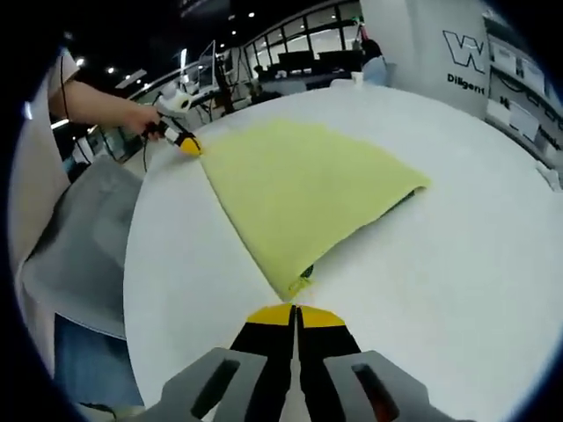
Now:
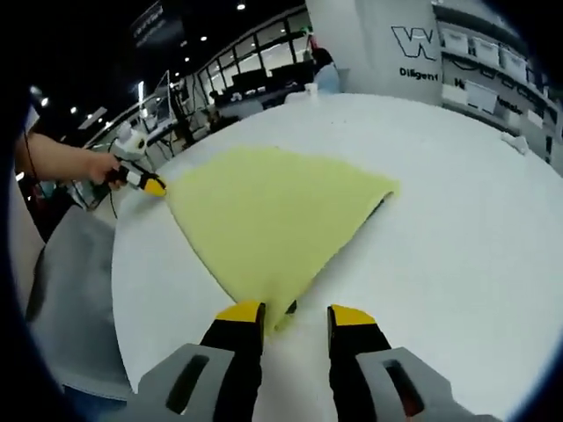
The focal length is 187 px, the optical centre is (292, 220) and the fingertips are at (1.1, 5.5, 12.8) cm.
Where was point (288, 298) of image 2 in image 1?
[305, 262]
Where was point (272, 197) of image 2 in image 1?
[303, 169]
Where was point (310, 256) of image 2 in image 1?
[334, 226]
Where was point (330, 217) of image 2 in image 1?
[357, 196]
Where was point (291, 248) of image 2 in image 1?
[315, 217]
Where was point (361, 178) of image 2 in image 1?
[393, 167]
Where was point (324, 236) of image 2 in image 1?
[348, 212]
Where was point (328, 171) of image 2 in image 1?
[361, 155]
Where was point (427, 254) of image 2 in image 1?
[444, 253]
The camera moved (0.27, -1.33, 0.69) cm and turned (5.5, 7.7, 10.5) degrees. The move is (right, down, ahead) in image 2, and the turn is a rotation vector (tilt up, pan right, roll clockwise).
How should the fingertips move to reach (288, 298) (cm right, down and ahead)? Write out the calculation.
Same point in image 1: (305, 262)
Lens distortion: too large to triangulate
Depth by eye ~ 13.0 cm
Right of the camera ~ -0.3 cm
Down from the camera ~ 5.8 cm
From the fingertips = (right, down, depth) - fingertips = (-0.3, 5.8, 13.0) - (1.1, 5.5, 12.8) = (-1.4, 0.3, 0.2) cm
Between the fingers? yes
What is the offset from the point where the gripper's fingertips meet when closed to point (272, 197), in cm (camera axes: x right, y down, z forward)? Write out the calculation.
Same point in image 1: (303, 169)
Lens distortion: small
Corrected for the turn = (303, 169) rotated by (-5.5, -7.7, -10.5) degrees = (270, 189)
Disparity in y = 189 - 197 = -8 px, too small to triangulate
Depth by eye ~ 22.5 cm
Right of the camera = (x - centre x) * depth / focal length = (272 - 292) * 22.5 / 187 = -2.4 cm
Down from the camera = (y - centre y) * depth / focal length = (197 - 220) * 22.5 / 187 = -2.8 cm
From the fingertips = (right, down, depth) - fingertips = (-2.4, -2.8, 22.5) - (1.1, 5.5, 12.8) = (-3.5, -8.3, 9.7) cm
Between the fingers? no
